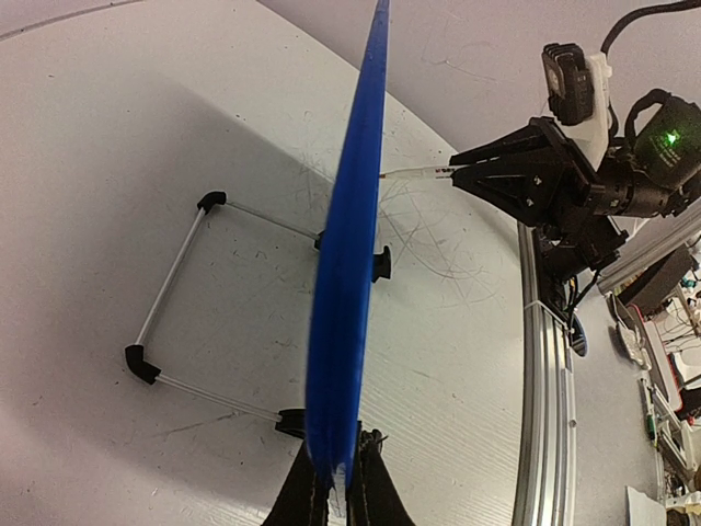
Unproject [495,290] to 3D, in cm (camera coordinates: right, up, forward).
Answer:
(20.3, -4.5, 46.1)

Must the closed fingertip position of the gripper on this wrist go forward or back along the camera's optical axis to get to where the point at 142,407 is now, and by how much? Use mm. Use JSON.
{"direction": "forward", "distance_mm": 89}

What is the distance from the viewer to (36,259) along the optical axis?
18.6 centimetres

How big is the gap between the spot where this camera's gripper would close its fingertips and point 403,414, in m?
0.208

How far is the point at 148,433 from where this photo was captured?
17.7 centimetres

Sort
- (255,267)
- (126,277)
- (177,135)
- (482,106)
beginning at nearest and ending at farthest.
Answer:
(126,277)
(255,267)
(177,135)
(482,106)

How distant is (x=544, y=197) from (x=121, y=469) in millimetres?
333

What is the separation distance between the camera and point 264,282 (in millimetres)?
278

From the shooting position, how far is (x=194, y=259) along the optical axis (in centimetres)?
25.6

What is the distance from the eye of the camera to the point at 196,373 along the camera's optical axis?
0.213 m

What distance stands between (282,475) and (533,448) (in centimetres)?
28.0

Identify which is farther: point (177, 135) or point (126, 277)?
point (177, 135)

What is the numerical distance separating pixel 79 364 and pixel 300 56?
52.9 centimetres

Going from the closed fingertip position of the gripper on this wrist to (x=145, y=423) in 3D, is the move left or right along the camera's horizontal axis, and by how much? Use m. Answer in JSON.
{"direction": "left", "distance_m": 0.112}

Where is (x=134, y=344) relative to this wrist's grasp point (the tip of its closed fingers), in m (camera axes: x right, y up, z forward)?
(-0.124, -0.001, 0.102)

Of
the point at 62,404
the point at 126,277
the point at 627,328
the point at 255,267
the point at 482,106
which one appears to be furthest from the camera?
the point at 627,328

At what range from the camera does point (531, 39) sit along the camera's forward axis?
516mm

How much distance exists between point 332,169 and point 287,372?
23.9 cm

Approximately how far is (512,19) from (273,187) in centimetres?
52.2

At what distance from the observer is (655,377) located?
696 millimetres

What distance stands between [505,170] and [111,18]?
489mm

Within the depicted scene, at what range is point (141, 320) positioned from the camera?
0.210 meters

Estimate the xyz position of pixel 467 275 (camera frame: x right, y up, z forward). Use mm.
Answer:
(155, -24, 441)

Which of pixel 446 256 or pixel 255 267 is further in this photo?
pixel 446 256

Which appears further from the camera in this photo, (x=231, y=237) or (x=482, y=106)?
(x=482, y=106)

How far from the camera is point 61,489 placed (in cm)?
13.1

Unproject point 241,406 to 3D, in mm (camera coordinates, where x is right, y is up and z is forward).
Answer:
(-63, -94, 217)
